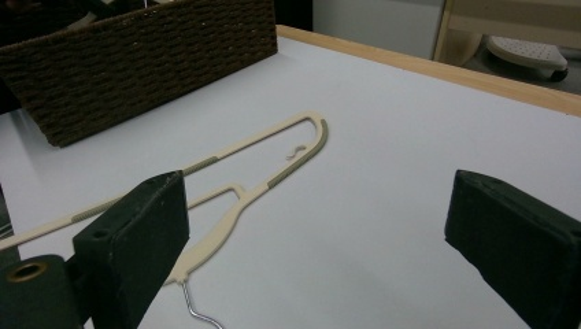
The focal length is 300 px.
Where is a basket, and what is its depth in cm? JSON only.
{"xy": [139, 70], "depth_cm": 38.9}
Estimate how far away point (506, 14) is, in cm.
115.3
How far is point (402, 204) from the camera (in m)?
0.257
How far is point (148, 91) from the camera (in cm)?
40.7
